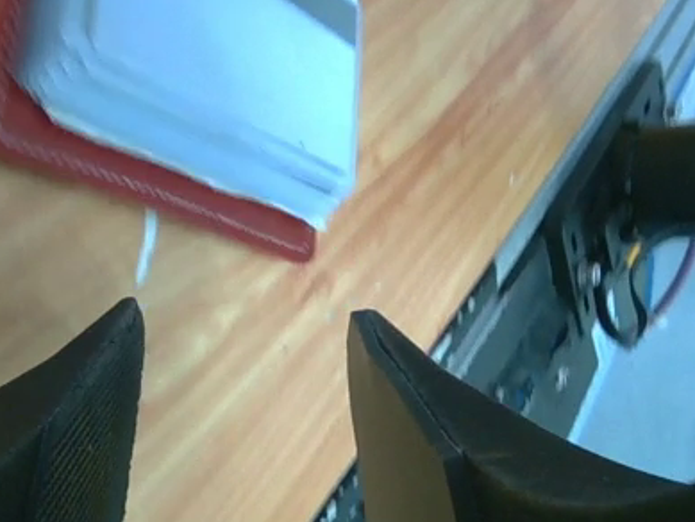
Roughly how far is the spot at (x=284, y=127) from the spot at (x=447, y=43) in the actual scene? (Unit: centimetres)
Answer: 12.7 cm.
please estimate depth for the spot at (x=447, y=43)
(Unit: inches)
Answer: 11.3 in.
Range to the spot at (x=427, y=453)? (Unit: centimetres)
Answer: 8.8 cm.
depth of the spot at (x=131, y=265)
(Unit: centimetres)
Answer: 16.9 cm.
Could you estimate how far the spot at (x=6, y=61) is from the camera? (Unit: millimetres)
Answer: 137 mm.
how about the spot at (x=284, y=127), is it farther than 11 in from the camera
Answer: No.
